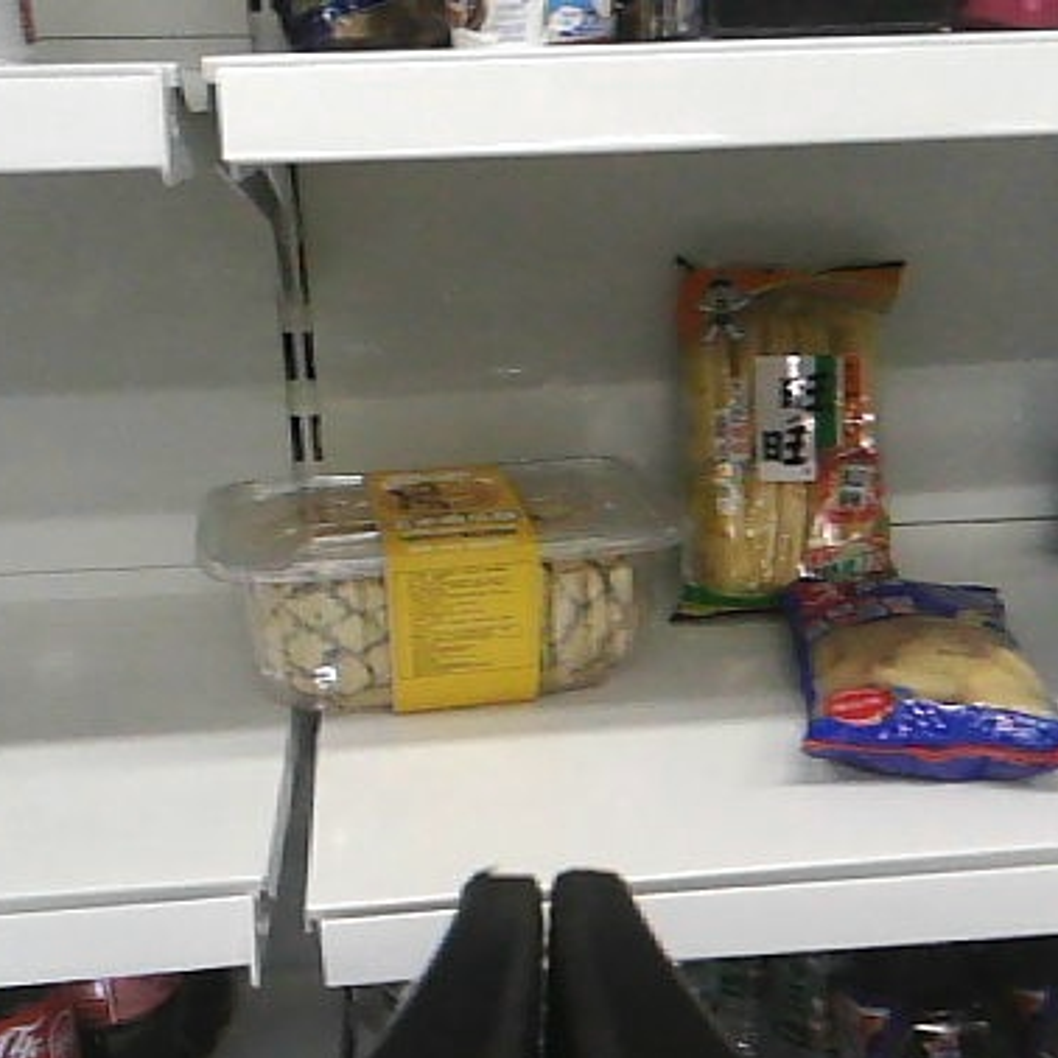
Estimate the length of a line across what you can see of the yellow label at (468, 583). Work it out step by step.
Physical size ≈ 7.1 cm
Edge pixels: (390, 594), (542, 574)
Size in pixels = √((542 − 390)² + (594 − 574)²) = 153 px
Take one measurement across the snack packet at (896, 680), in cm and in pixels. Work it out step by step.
Physical size ≈ 10.5 cm
Edge pixels: (801, 680), (1039, 680)
Size in pixels = 1039 − 801 = 238 px
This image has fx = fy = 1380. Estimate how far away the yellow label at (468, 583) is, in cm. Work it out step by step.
Depth = focal length × physical size / size in pixels = 1380 × 7.1 / 153 = 64.0 cm
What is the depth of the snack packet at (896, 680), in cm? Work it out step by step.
Depth = focal length × physical size / size in pixels = 1380 × 10.5 / 238 = 60.9 cm
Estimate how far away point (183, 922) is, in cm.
54.0
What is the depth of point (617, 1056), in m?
0.09
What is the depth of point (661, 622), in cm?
78.0
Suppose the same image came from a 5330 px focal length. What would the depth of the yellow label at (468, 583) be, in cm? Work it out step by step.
Depth = focal length × physical size / size in pixels = 5330 × 7.1 / 153 = 247.3 cm
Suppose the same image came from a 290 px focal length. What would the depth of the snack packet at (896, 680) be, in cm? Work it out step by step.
Depth = focal length × physical size / size in pixels = 290 × 10.5 / 238 = 12.8 cm
